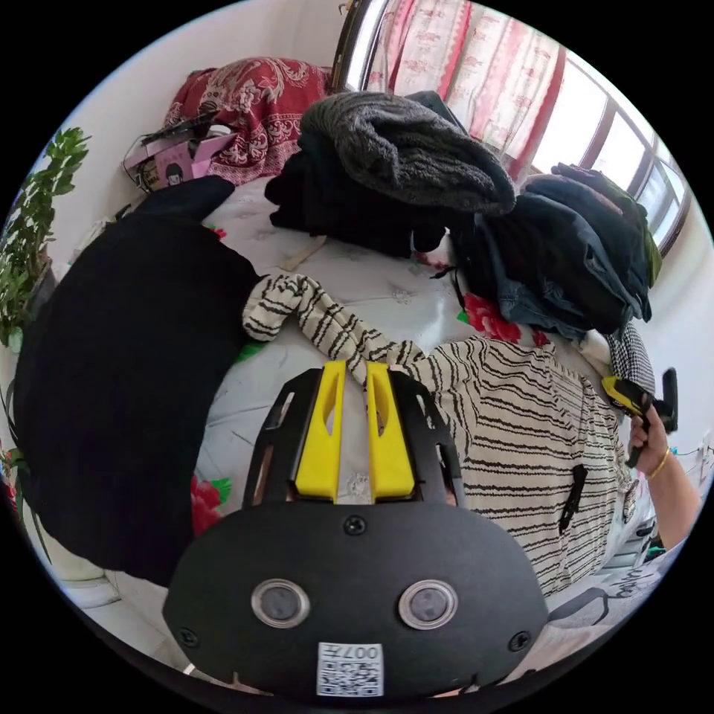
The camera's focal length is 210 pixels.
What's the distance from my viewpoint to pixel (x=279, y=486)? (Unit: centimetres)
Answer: Around 5.9 centimetres.
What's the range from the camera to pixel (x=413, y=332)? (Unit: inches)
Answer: It's about 11.5 inches away.
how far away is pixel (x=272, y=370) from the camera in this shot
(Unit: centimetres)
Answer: 22.8 centimetres, roughly.
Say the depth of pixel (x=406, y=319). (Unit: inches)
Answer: I'd say 11.9 inches.
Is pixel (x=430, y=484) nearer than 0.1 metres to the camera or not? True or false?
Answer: true
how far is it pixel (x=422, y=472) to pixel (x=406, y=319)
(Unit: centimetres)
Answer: I get 26.2 centimetres.
